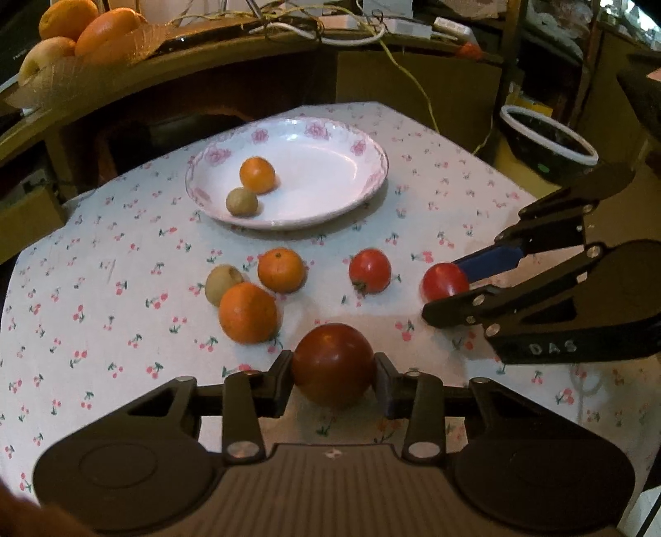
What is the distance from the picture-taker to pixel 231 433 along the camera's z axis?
66mm

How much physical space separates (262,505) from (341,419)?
0.121 meters

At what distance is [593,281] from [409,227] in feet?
0.585

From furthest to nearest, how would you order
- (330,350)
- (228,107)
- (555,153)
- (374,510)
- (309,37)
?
1. (555,153)
2. (228,107)
3. (309,37)
4. (330,350)
5. (374,510)

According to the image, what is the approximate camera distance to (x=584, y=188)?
12.6 cm

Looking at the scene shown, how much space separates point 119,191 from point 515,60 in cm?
86.5

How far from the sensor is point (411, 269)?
224 millimetres

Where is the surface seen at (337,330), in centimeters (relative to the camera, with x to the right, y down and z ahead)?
(0.2, 2.0, 13.8)

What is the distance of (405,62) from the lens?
16.04 inches

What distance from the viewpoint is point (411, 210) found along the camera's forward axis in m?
0.266

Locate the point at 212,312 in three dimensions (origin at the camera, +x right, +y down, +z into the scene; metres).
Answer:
(-0.081, 0.018, 0.199)

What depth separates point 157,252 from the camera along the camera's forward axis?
231 mm

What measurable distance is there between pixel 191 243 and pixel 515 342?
23.9cm

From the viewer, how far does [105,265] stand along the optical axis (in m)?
0.220

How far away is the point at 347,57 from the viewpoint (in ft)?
1.209

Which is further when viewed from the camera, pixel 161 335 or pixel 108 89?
pixel 108 89

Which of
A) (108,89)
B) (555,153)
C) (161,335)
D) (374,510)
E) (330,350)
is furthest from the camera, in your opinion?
(555,153)

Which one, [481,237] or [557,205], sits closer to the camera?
[557,205]

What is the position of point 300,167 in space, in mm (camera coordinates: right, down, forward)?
(-33, -121, 295)

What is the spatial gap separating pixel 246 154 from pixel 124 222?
0.148 meters

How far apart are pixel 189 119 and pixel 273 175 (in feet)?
0.798

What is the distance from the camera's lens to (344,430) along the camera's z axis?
15.4 centimetres

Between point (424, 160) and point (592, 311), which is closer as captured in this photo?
point (592, 311)
